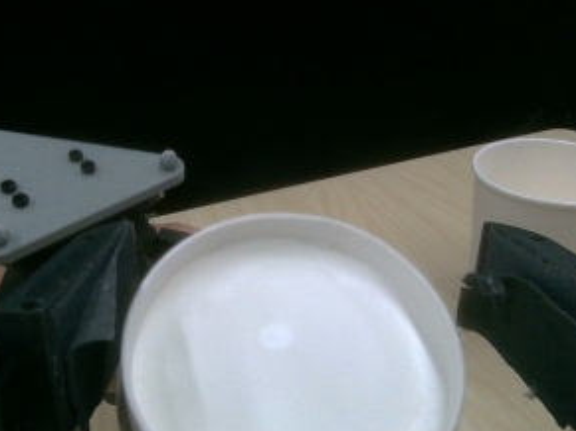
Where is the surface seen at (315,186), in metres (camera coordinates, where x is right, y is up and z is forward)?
(0.030, 0.031, 0.473)

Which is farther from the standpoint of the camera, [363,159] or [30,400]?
[363,159]

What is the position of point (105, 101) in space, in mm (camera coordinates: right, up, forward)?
(-270, 169, 620)

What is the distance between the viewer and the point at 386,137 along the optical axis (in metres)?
0.87

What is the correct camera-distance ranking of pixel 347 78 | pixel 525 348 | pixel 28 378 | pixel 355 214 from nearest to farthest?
pixel 28 378
pixel 525 348
pixel 355 214
pixel 347 78

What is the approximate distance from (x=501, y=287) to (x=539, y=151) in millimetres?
264

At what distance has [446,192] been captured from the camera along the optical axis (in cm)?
45.0

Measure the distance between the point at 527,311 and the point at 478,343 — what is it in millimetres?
244

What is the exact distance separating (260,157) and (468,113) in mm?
469

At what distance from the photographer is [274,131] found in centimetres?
76.5

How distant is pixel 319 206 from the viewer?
1.452 ft

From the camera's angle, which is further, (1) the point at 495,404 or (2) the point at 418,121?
(2) the point at 418,121

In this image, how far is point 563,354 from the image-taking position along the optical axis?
0.232 feet

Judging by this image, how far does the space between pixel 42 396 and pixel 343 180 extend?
437 mm

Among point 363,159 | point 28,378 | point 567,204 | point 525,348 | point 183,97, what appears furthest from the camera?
point 363,159

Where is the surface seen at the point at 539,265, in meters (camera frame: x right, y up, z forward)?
(0.044, -0.009, 0.078)

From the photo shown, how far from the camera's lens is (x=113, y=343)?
0.07 meters

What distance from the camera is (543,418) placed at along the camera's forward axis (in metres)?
0.25

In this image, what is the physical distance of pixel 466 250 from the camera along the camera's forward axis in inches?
14.81

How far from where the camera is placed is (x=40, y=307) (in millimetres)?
58

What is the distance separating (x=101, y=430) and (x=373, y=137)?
72.2 cm

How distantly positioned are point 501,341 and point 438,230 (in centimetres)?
32.9

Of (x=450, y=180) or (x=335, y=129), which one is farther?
(x=335, y=129)
